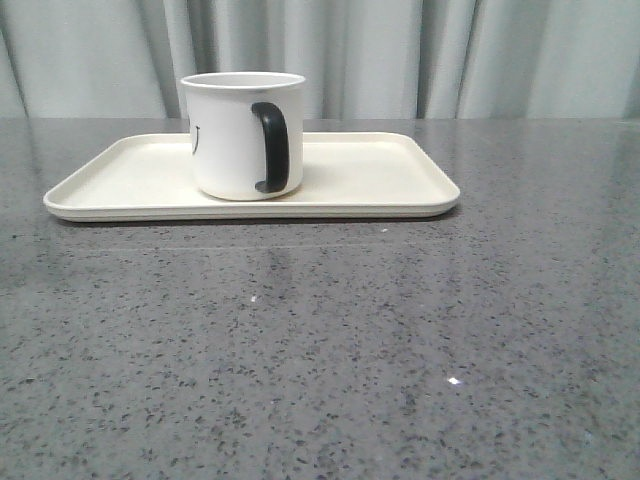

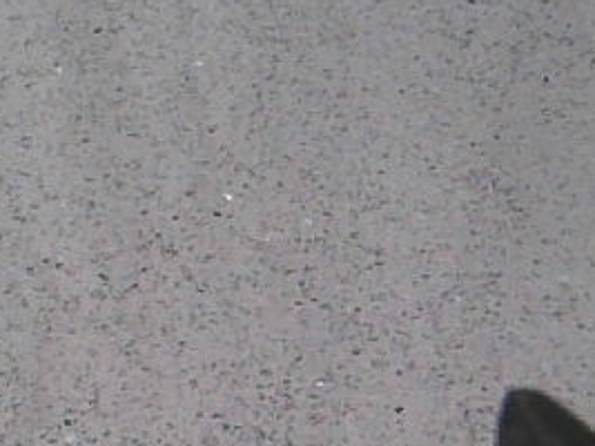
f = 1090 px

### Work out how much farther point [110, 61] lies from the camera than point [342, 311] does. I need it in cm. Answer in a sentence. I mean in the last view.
Relative to the camera, point [110, 61] is deeper than point [342, 311] by 7.1 cm.

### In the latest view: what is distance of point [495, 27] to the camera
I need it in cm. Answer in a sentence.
The distance between the lens and point [495, 27] is 47.6 cm.

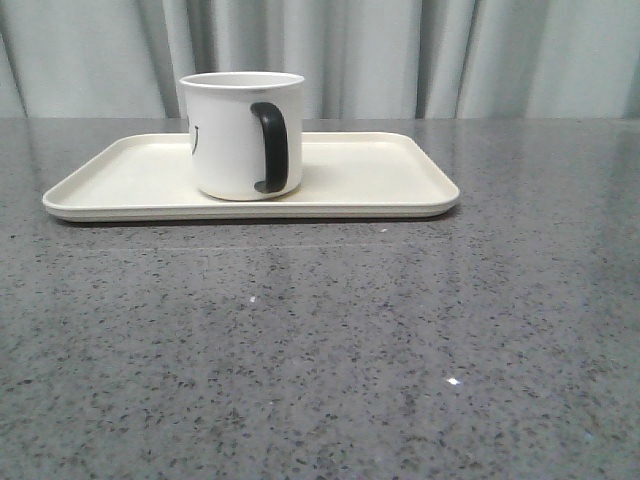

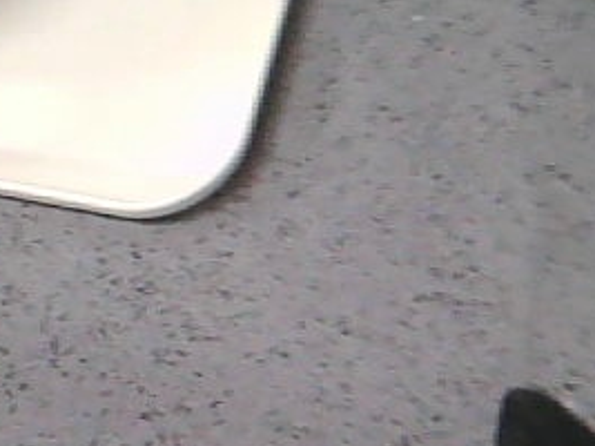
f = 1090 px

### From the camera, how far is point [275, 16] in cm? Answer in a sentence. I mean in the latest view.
In camera coordinates, point [275, 16] has a depth of 35.2 cm.

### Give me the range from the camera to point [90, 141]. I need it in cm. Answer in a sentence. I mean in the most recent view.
Point [90, 141] appears at a camera distance of 35.5 cm.

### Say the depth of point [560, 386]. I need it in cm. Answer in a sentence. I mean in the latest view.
The picture puts point [560, 386] at a depth of 29.7 cm.

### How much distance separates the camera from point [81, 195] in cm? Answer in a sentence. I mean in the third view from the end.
The range from the camera to point [81, 195] is 41.2 cm.

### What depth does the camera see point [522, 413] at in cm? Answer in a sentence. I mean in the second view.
The z-distance from the camera to point [522, 413] is 11.1 cm.

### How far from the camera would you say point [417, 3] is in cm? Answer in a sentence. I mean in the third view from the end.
From where the picture was taken, point [417, 3] is about 48.5 cm away.

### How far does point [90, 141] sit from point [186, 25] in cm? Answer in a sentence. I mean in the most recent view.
distance from point [186, 25] to point [90, 141] is roughly 5.3 cm

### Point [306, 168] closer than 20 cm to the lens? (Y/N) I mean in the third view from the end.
N

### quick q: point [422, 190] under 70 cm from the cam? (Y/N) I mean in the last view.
Y

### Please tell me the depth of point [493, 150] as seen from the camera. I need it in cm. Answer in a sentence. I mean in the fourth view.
The z-distance from the camera to point [493, 150] is 33.3 cm.

